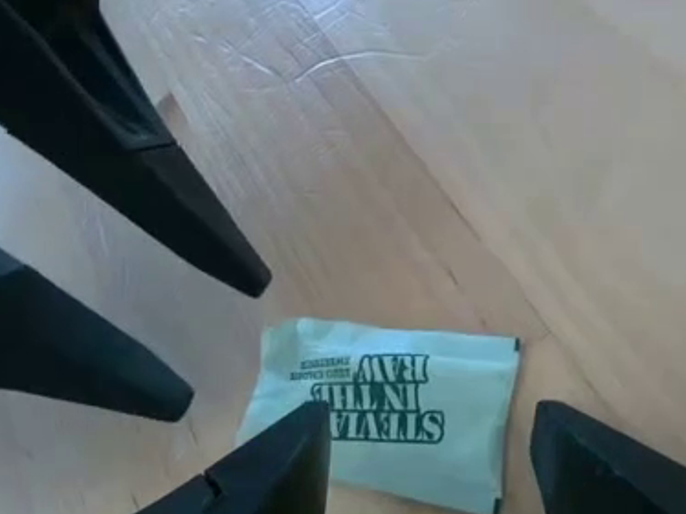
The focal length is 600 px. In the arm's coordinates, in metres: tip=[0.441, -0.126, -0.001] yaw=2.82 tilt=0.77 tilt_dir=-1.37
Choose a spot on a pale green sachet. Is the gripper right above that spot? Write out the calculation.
Pale green sachet: at (382, 412)
Where the gripper would land: (440, 430)
Offset right in the picture ≈ -0.012 m
Offset up in the picture ≈ 0.003 m
Picture right, in the arm's axes = (cos(yaw), sin(yaw)) = (cos(2.82), sin(2.82)) = (-0.949, 0.316)
Picture up, in the arm's axes = (-sin(yaw), cos(yaw)) = (-0.316, -0.949)
Move = offset right × picture right + offset up × picture up = -0.012 × (-0.949, 0.316) + 0.003 × (-0.316, -0.949) = (0.010, -0.007) m
Target = tip + move = (0.441, -0.126) + (0.010, -0.007) = (0.451, -0.133) m
Distance to move = √(0.010² + (-0.007)²) = 0.012 m
Lined up (within 0.02 m)? 0.012 < 0.02, so yes
